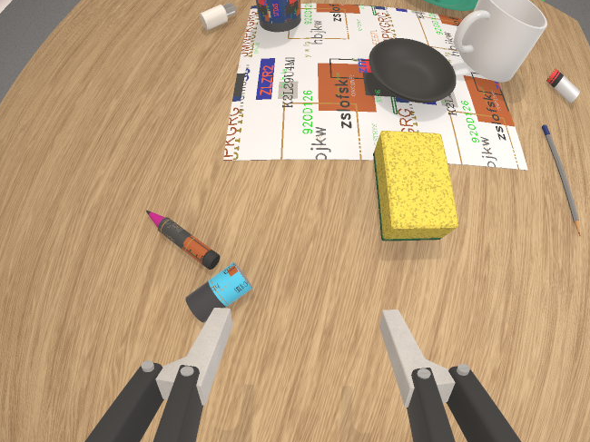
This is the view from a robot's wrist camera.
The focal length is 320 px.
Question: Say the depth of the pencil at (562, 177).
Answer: approx. 273 mm

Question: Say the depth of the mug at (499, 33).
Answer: approx. 258 mm

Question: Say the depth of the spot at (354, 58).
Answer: approx. 335 mm

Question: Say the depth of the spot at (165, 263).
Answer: approx. 270 mm

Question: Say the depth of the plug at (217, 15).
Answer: approx. 348 mm

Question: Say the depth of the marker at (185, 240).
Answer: approx. 259 mm

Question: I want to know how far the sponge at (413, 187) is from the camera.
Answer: approx. 237 mm

